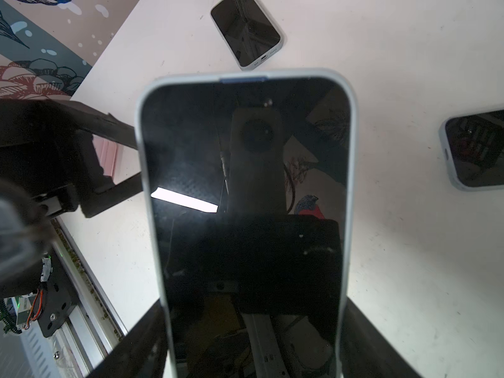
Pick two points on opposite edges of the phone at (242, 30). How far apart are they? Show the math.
Real size ≈ 7.4 cm
Edges: (225, 41), (268, 16)
Size in the image = √((268 − 225)² + (41 − 16)²) = 50 px
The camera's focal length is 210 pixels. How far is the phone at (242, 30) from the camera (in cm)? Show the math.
Depth = focal length × real size / size in the image = 210 × 7.4 / 50 = 31.1 cm
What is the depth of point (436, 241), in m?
0.209
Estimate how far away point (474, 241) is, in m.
0.200
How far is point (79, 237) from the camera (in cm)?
36.5
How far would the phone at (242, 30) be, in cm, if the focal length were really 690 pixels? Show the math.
Depth = focal length × real size / size in the image = 690 × 7.4 / 50 = 102.1 cm
